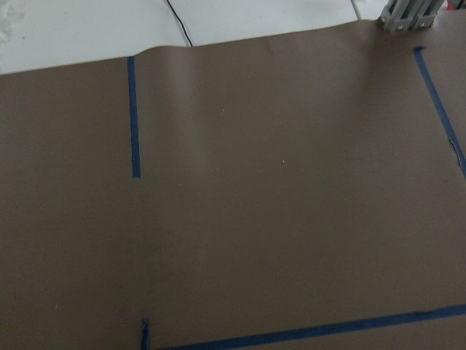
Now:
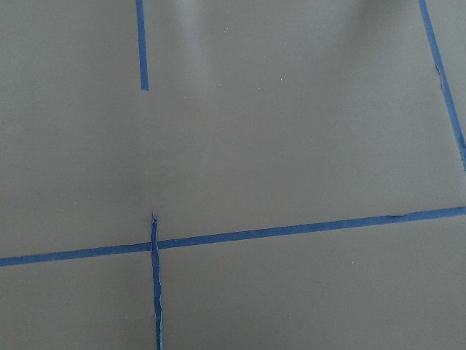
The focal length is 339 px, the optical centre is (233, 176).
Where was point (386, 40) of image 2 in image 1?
[393, 115]
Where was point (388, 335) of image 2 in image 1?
out of view
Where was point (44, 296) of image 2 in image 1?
out of view
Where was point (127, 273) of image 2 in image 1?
out of view
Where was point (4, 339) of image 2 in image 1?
out of view
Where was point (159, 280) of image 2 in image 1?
out of view
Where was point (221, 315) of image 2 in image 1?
out of view
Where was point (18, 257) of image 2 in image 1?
out of view
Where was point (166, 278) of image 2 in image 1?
out of view
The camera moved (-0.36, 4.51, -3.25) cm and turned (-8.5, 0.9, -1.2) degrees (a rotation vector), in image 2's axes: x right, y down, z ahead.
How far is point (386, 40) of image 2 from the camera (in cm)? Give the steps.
Match in image 1: (393, 115)
Lens distortion: small
Without the rotation = (393, 115) rotated by (8.5, -0.9, 1.2) degrees = (394, 65)
Disparity in y = 65 - 40 = 25 px
Pixels from centre = 65 - 176 = -111 px
Depth = (focal length * move down - pixels from centre * move ahead) / disparity = (339 * 4.51 - (-111) * (-3.25)) / 25 = (1528.89 - 360.75) / 25 = 1168.14 / 25 = 46.7 cm
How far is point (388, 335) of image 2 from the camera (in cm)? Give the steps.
Match in image 1: out of view, so can't triangulate
Depth by eye ~ 38.6 cm
